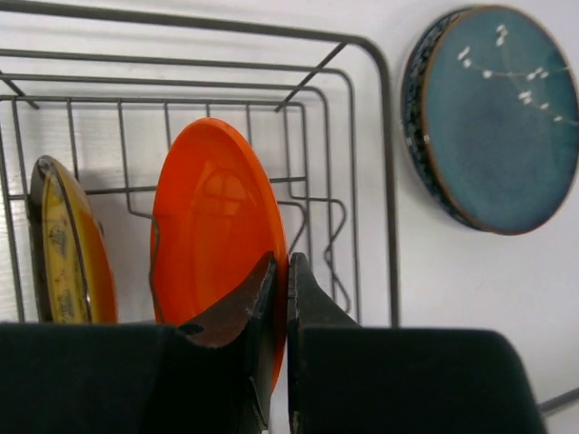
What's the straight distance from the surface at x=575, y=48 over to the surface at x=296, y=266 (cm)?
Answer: About 54 cm.
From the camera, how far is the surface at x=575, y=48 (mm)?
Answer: About 457 mm.
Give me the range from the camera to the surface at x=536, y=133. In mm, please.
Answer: About 380 mm.
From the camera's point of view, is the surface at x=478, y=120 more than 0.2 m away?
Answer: Yes.
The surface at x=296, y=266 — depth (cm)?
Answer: About 12 cm.
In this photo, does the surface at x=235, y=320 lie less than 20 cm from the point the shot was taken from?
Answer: Yes.
